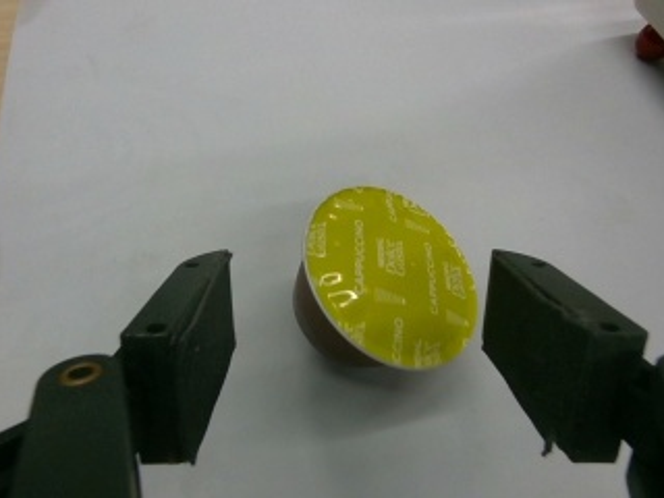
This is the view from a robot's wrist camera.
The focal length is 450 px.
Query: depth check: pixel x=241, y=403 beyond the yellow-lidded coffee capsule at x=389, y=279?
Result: Yes
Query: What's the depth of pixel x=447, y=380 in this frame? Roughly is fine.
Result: 14 centimeters
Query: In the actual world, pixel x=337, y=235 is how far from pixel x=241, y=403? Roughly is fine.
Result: 6 centimeters
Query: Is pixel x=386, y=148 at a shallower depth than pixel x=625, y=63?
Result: Yes
